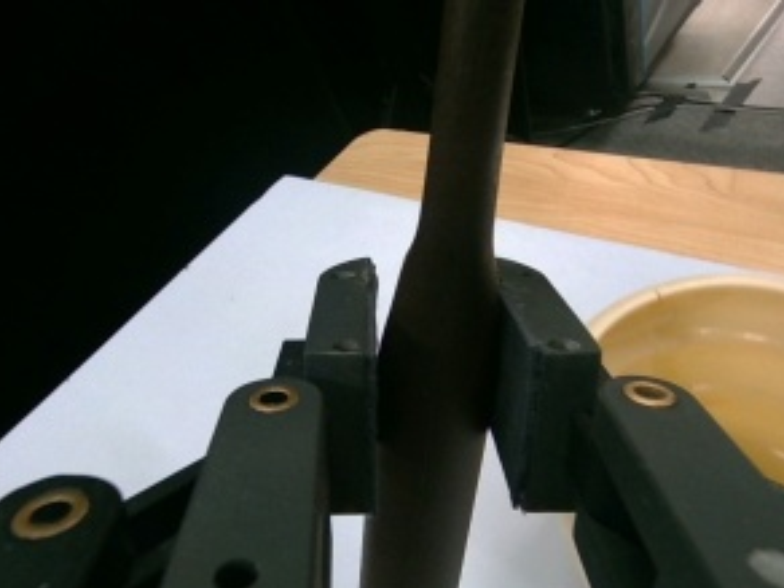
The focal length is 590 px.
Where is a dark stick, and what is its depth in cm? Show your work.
Position in the image: (438, 336)
Edge pixels: (391, 317), (495, 326)
Span in the image = sqrt((495 - 391)^2 + (326 - 317)^2) = 104 px
Real span ≈ 1.6 cm
Distance = focal length * real span / span in the image = 590 * 1.6 / 104 = 9.1 cm
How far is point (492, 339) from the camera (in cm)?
8.9
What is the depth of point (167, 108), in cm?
105.3
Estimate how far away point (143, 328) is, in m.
0.441
